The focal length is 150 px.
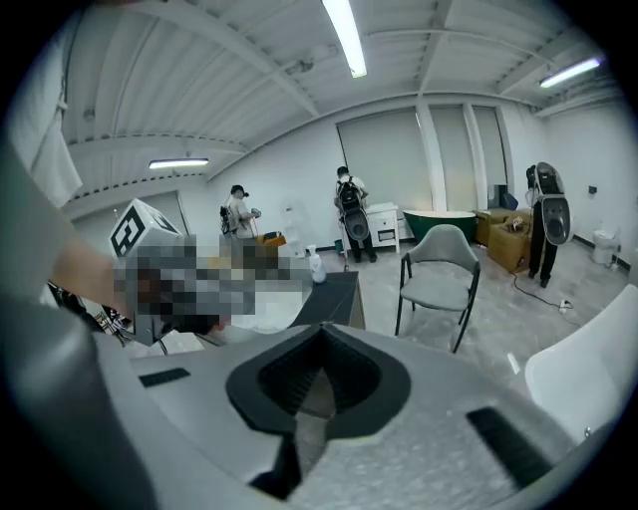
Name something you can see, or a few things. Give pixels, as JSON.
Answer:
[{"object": "grey chair", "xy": [439, 275]}]

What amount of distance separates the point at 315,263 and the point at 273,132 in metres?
3.501

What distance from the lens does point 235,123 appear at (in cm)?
204.7

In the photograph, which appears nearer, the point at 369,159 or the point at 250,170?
the point at 369,159

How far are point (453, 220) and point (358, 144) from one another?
2.183m

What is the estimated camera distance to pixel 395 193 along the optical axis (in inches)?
105.43

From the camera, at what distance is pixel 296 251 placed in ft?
10.967

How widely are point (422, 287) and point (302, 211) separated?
292.6cm

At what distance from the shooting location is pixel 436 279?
0.941 metres

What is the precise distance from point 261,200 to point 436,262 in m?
3.910

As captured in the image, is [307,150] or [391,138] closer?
[391,138]

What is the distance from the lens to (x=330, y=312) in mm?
484

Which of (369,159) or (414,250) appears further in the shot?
(369,159)

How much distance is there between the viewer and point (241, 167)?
3.490 meters

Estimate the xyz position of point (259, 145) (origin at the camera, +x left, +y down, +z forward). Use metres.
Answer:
(1.410, -2.429, 2.951)

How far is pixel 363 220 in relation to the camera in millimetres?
2121

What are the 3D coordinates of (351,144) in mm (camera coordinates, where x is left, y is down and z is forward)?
(-613, -2094, 2603)

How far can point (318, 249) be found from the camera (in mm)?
3581
